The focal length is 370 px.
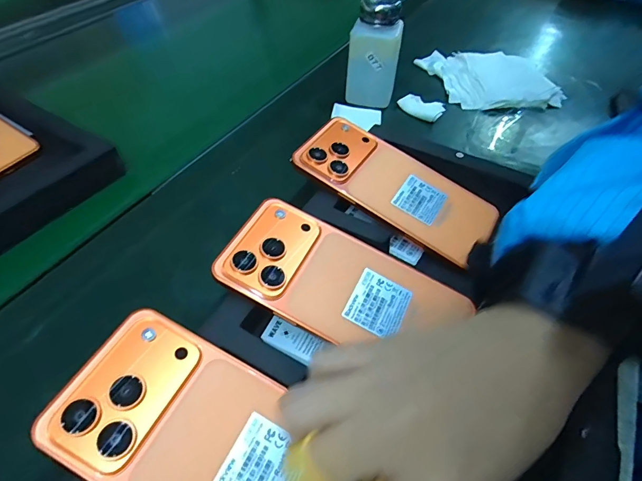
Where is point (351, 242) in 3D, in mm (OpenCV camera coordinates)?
(21, 1, 261)

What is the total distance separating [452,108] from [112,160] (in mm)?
371

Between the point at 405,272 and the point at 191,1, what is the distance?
2068mm

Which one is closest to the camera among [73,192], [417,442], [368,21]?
[417,442]

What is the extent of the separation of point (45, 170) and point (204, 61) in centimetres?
198.7

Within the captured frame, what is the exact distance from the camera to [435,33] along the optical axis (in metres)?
0.726

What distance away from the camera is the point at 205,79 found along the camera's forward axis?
2129 mm

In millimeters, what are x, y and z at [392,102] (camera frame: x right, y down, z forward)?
(84, -162, 441)

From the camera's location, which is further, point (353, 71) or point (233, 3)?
point (233, 3)

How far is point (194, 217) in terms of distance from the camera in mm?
319

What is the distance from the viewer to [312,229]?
26.1cm

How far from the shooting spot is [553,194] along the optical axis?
0.592 ft

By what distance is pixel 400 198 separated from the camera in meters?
0.294

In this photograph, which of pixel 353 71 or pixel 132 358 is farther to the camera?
pixel 353 71

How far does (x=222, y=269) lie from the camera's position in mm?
230

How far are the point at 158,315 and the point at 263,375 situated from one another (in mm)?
67

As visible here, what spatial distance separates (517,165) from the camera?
38.0 cm

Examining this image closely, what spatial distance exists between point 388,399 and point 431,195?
20.6 centimetres

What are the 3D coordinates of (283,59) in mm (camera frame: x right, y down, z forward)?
(-203, -978, 2029)

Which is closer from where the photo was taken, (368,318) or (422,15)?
(368,318)

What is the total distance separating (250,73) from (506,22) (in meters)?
1.646

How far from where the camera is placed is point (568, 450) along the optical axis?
18.6cm

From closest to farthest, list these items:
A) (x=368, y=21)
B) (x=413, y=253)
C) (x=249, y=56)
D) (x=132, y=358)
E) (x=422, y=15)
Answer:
(x=132, y=358), (x=413, y=253), (x=368, y=21), (x=422, y=15), (x=249, y=56)
